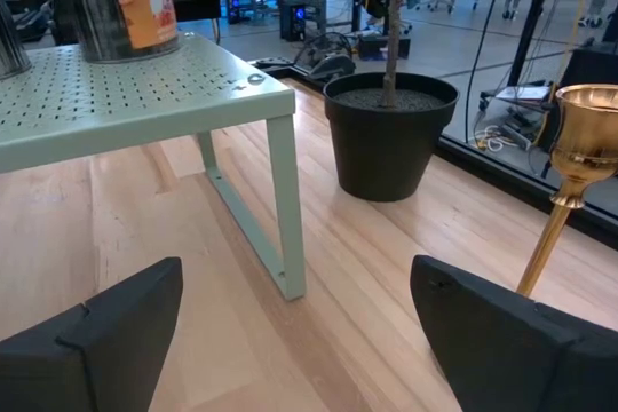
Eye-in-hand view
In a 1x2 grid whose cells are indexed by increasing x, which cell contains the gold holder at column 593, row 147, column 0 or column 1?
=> Column 1
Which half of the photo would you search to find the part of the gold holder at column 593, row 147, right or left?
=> Right
